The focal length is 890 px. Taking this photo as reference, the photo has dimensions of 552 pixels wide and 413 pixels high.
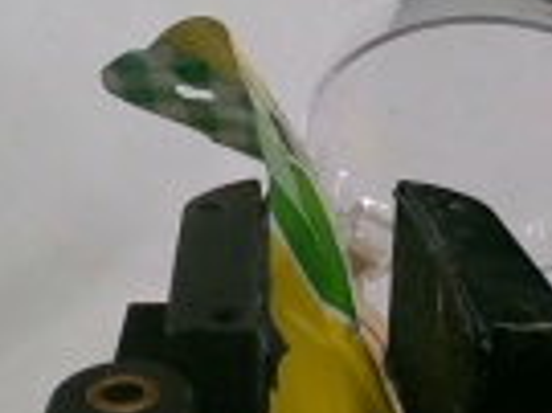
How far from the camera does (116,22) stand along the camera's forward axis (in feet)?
1.14

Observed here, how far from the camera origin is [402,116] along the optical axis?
0.684 feet

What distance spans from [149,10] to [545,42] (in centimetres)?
20.5

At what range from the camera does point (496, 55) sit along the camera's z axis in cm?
19.4

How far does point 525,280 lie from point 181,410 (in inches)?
1.48

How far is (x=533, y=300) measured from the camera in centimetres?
8.4

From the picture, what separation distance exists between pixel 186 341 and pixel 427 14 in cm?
12.0

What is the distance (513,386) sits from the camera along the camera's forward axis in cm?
8.1

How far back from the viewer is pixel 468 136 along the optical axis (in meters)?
0.21

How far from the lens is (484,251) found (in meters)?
0.09

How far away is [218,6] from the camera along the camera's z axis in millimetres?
373

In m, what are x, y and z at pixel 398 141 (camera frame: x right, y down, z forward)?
(0.029, -0.015, 0.213)

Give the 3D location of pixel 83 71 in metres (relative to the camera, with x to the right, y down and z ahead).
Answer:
(-0.072, -0.050, 0.333)

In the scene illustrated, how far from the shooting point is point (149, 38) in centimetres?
35.1

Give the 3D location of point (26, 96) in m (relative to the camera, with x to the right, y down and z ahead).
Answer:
(-0.090, -0.040, 0.318)
